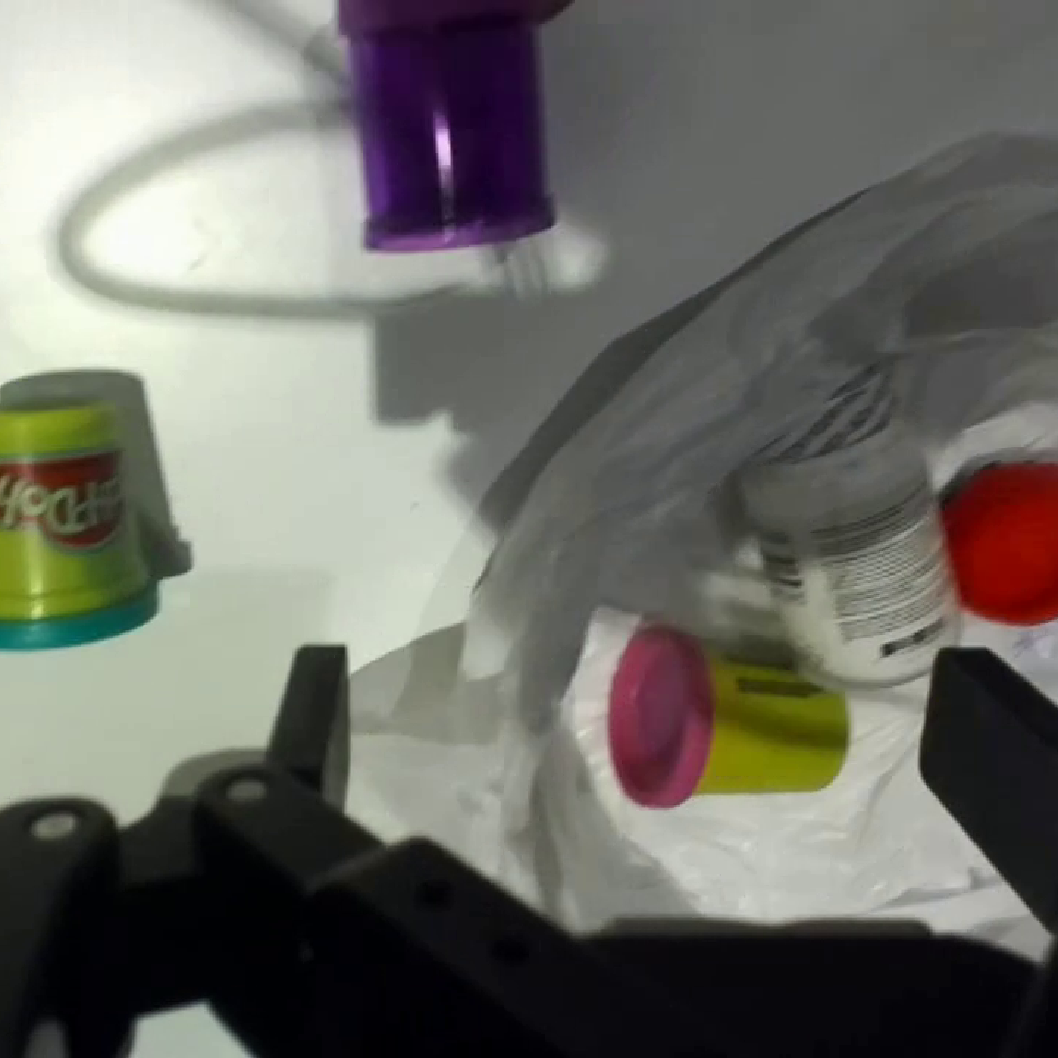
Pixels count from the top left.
Give me the range from the camera to the white bottle. (Unit: centimetres) Return JSON.
Answer:
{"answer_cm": 25.6}
I'm about to grab the white bottle. How wide is it (centimetres)? Return JSON.
Answer:
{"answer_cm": 4.4}
how big is the pink lid seen at (659, 688) lengthwise
(Unit: centimetres) Return JSON.
Answer:
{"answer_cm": 4.9}
What is the distance between the camera and the purple container (centimetres)? Return JSON.
Answer:
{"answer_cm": 23.5}
Straight-line distance, the white bottle seen at (835, 487) to the purple container seen at (450, 100) (centimetres)? Return JSON.
Answer:
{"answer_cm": 12.6}
